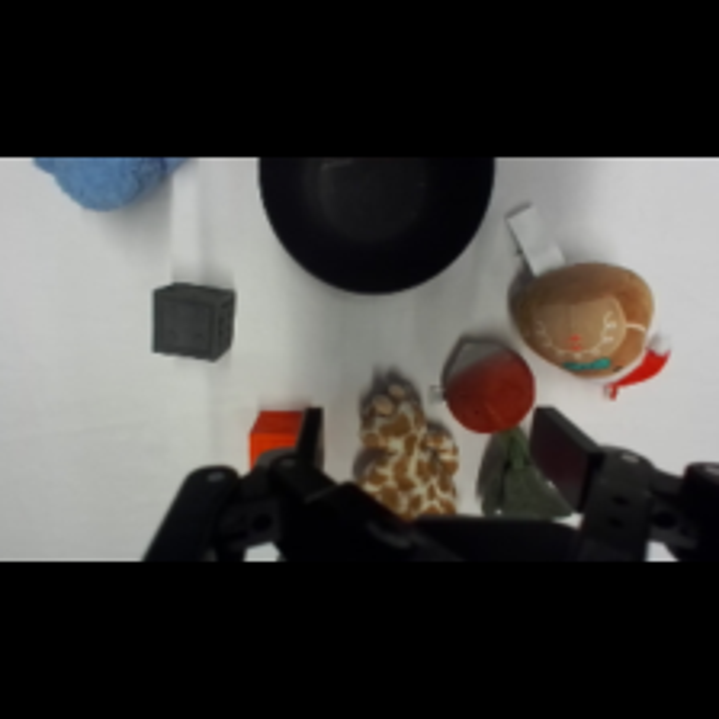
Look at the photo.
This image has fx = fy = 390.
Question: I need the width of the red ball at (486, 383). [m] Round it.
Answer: 0.08 m.

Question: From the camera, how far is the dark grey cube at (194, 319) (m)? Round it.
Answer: 0.33 m.

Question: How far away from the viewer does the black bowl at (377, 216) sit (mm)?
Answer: 355 mm.

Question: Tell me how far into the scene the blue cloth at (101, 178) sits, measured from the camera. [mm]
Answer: 275 mm.

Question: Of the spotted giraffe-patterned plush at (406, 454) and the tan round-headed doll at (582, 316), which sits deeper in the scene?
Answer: The spotted giraffe-patterned plush.

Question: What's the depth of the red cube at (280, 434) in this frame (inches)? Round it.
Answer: 14 in.

